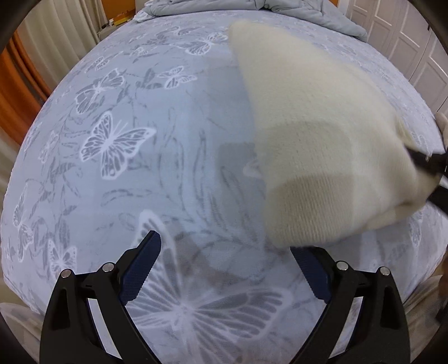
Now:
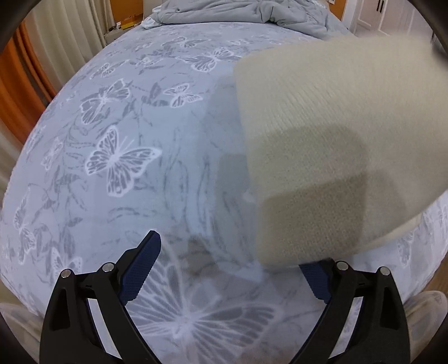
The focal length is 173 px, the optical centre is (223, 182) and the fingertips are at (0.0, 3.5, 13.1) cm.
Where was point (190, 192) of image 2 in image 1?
[186, 168]
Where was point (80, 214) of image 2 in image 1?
[74, 202]
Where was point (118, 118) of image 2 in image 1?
[112, 104]
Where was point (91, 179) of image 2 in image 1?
[85, 165]
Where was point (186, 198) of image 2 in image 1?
[182, 175]
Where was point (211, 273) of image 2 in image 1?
[211, 254]
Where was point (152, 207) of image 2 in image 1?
[146, 187]
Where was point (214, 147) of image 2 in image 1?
[210, 123]
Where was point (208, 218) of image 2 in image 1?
[205, 194]
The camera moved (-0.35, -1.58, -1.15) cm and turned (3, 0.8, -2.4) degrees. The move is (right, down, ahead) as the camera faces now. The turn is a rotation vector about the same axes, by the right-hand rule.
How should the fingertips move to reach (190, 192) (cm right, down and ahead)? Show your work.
Match in image 1: (186, 168)
Lens distortion: small
Corrected for the turn = (186, 168) rotated by (-3, -0.8, 2.4) degrees = (184, 175)
Shift in y = 175 - 192 = -17 px
Pixels from centre = 175 - 182 = -7 px
Depth = (focal length * move down - pixels from centre * move ahead) / shift = (173 * (-1.58) - (-7) * (-1.15)) / (-17) = (-273.34 - 8.05) / (-17) = -281.39 / (-17) = 16.6 cm
Right of the camera = (x - centre x) * depth / focal length = (190 - 223) * 16.6 / 173 = -3.2 cm
Down from the camera = (y - centre y) * depth / focal length = (192 - 182) * 16.6 / 173 = 1.0 cm
Offset = (right, down, depth) - fingertips = (-3.2, 1.0, 16.6) - (0.0, 3.5, 13.1) = (-3.2, -2.5, 3.5) cm
Is that point where the fingertips would close? no
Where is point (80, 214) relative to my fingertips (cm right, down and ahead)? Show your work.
Match in image 1: (74, 202)
Lens distortion: too large to triangulate
Depth ≈ 15.2 cm
Right of the camera ≈ -17.2 cm
Down from the camera ≈ 3.8 cm
Offset = (right, down, depth) - fingertips = (-17.2, 3.8, 15.2) - (0.0, 3.5, 13.1) = (-17.2, 0.3, 2.1) cm
Is that point where the fingertips would close? no
